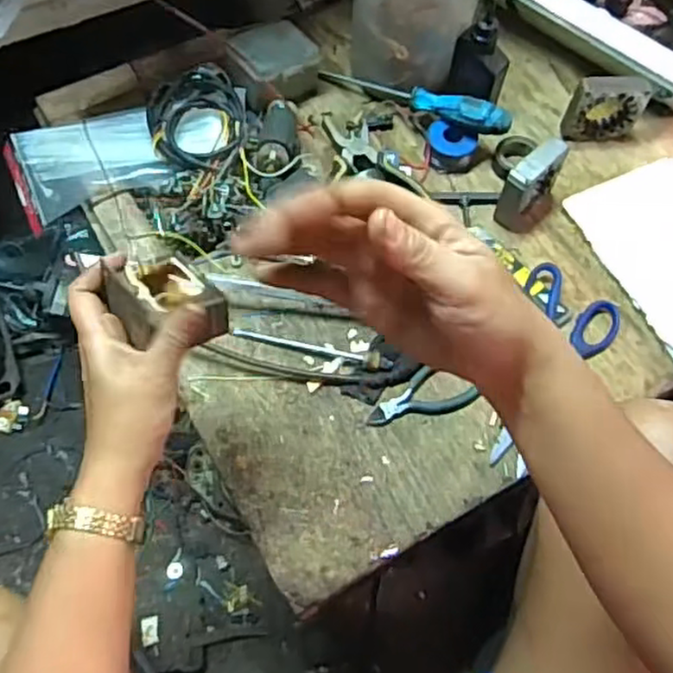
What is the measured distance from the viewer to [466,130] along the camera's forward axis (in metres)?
0.726

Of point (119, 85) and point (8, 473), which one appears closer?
point (119, 85)

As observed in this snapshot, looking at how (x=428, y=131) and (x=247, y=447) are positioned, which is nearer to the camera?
(x=247, y=447)

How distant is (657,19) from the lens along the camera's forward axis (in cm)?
107.5

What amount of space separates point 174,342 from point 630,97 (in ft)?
1.889

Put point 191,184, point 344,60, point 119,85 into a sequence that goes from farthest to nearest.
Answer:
point 344,60
point 119,85
point 191,184

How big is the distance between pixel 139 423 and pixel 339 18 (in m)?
0.640

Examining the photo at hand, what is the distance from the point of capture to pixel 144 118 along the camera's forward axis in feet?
2.324

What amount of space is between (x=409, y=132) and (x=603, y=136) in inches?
8.59

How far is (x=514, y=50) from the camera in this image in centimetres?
84.7

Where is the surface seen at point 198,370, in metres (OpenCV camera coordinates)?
(-0.129, 0.031, 0.638)

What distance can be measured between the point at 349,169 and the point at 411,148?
0.325 ft

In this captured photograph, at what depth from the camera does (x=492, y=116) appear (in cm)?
70.8

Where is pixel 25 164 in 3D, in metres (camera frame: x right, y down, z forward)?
(-0.316, -0.175, 0.693)

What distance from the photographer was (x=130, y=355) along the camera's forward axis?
16.89 inches

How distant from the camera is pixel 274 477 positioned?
0.597 metres

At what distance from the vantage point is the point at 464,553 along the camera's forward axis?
0.851m

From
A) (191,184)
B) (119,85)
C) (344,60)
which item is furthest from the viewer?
(344,60)

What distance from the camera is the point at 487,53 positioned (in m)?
0.717

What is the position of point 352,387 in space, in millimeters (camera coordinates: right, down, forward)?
(15, 47, 635)

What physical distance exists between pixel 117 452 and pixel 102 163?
371 mm

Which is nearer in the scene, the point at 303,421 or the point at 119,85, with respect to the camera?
the point at 303,421

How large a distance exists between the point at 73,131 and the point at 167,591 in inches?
21.44
